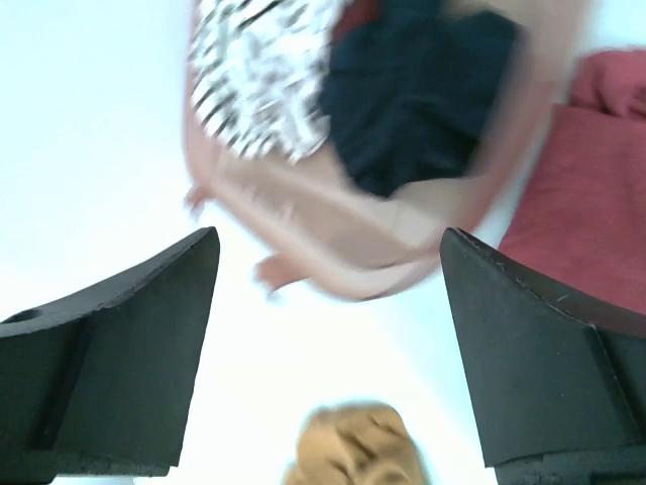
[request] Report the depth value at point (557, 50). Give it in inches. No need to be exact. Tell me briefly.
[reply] Estimated at 11 inches.
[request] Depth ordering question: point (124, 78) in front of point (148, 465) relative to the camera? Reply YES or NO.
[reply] NO
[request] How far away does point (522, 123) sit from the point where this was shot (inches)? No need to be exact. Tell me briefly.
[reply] About 12 inches.
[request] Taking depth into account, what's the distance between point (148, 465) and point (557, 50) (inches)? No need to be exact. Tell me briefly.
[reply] Approximately 14 inches.
